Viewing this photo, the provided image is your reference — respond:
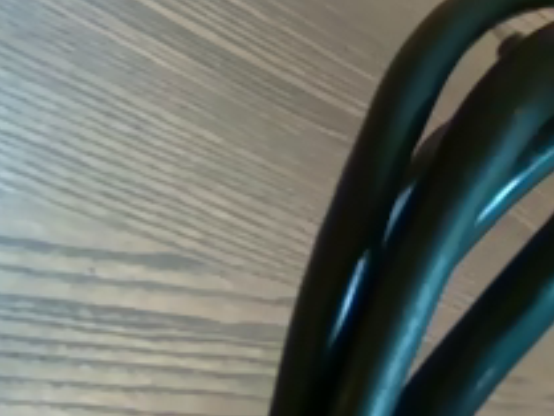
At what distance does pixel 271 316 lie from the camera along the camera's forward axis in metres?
0.405

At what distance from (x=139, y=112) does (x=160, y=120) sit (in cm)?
1.1

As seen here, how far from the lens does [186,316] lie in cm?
37.4

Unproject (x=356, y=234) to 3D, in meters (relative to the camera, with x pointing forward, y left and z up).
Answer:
(0.080, -0.007, -0.002)

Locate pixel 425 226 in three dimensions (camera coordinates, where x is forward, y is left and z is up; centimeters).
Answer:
(7.7, -1.3, -0.2)

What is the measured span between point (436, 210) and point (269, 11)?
343mm

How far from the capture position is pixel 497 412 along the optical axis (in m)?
0.517

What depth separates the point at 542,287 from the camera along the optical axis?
0.254 ft

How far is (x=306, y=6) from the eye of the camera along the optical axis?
422mm

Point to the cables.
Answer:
(518, 260)

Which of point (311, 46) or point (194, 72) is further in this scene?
point (311, 46)

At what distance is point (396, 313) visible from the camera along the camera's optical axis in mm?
76

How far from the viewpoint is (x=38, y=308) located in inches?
13.02

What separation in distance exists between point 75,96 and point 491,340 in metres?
0.287

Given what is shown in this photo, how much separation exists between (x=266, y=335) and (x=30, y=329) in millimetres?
116

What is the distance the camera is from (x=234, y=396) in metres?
0.390

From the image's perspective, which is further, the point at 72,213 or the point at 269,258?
the point at 269,258

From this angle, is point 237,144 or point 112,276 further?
point 237,144
